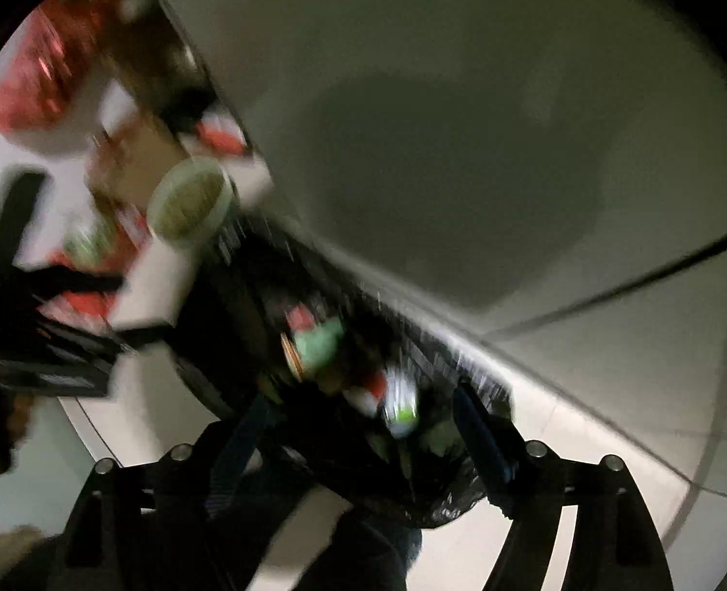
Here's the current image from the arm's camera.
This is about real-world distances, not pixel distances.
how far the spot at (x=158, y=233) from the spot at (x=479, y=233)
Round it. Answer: Roughly 0.87 m.
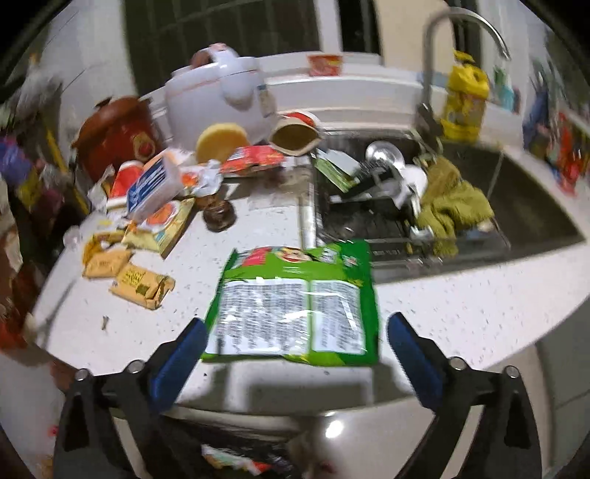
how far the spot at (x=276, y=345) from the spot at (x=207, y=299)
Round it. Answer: Roughly 0.09 m.
